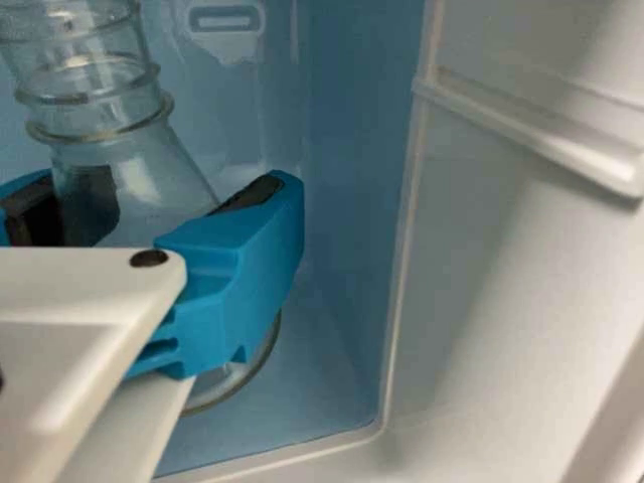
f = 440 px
What distance is there between the point at (449, 419) and the point at (558, 73) (centimetres)? Tell me briefly.
Looks like 10.4 centimeters.

the depth at the point at (483, 78) (centimetres)? Tell me briefly.
It's about 9.5 centimeters away.

What depth would a depth sensor at the camera report for the point at (554, 103) (centimetres)? Tell me briefly.
8.1 centimeters.

Depth ordering question: the point at (439, 328) in front of the point at (558, 73) relative to the camera? True or false?
False.

